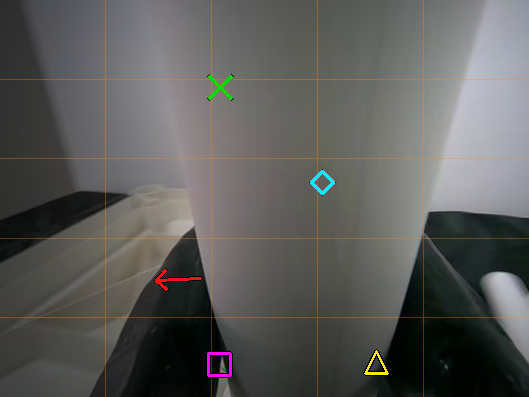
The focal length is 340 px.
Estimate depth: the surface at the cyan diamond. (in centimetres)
5.0 cm

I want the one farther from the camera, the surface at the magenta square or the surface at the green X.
the surface at the magenta square

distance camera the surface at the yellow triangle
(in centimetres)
6.0 cm

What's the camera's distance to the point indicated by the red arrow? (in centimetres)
6.3 cm

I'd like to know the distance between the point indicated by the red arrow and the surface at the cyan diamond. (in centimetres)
3.7 cm

